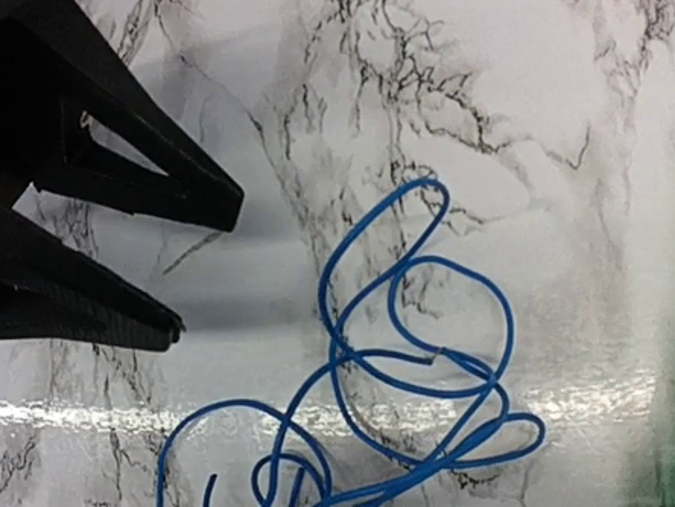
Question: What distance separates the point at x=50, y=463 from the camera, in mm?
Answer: 184mm.

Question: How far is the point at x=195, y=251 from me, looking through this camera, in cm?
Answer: 18.4cm.

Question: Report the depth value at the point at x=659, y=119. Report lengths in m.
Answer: 0.148m.

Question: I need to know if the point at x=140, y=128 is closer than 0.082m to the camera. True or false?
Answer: False.

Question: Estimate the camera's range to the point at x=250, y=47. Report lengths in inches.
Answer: 7.7in.

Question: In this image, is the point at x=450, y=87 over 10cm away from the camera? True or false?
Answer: True.

